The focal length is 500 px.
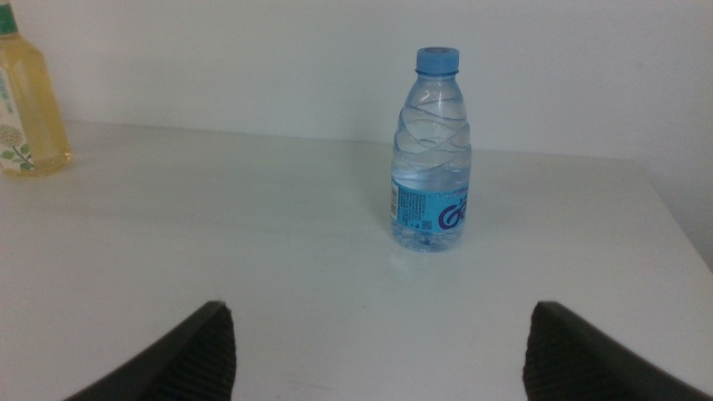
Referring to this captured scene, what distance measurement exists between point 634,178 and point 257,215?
0.412 meters

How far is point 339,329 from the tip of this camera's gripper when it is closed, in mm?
242

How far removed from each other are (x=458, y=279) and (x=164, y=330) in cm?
22.3

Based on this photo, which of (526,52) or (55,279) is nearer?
(55,279)

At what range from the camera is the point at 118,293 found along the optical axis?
0.389 metres

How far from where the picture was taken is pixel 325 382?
12.31 inches

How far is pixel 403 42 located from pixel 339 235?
0.843ft

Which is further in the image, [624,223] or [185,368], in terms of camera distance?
[624,223]

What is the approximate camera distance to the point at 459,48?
0.576 meters

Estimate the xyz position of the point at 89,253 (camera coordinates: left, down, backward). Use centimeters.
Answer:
(22.9, 4.5, -43.5)

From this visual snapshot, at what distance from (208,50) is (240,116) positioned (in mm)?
89

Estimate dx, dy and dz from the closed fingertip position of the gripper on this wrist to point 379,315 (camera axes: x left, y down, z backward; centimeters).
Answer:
(-1.0, 5.2, -24.7)

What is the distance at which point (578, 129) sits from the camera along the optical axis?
23.50 inches

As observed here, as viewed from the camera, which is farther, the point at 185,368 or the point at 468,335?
the point at 468,335

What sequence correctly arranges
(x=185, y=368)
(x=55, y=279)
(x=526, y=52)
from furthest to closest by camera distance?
(x=526, y=52)
(x=55, y=279)
(x=185, y=368)

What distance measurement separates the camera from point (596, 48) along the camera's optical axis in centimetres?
55.0

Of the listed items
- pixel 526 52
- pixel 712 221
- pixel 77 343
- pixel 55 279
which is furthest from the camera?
pixel 712 221

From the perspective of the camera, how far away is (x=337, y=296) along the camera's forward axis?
384 millimetres

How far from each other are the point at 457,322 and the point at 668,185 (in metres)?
0.407

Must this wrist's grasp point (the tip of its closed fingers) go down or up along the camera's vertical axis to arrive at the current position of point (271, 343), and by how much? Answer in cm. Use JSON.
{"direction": "down", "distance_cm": 6.5}

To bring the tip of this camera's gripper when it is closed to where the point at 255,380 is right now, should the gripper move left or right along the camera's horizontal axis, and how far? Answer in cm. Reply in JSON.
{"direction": "left", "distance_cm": 6.9}

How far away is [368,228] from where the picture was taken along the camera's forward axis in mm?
468

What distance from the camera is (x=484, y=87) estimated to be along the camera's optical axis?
1.943 ft

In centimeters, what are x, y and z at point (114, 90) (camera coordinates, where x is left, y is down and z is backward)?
(32.9, -14.9, -68.8)

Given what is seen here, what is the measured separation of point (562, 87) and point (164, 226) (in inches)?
17.86

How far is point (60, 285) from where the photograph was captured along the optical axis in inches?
15.64

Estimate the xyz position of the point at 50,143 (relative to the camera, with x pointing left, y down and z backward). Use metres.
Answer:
(0.342, -0.064, -0.565)
